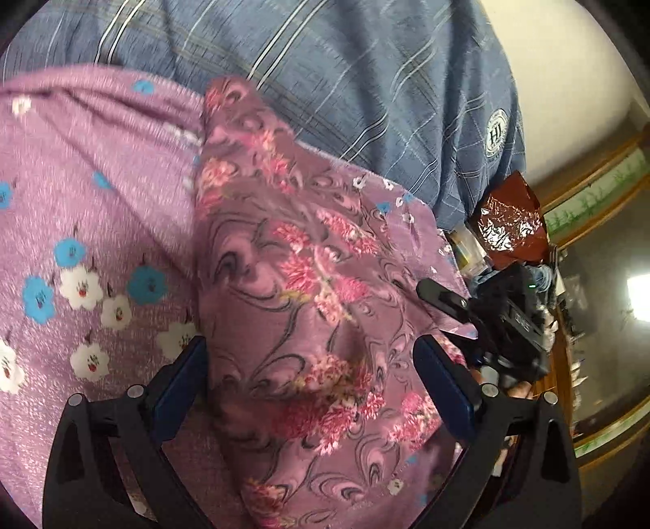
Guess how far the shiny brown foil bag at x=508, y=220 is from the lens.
Approximately 495 millimetres.

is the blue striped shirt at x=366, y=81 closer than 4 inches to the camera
No.

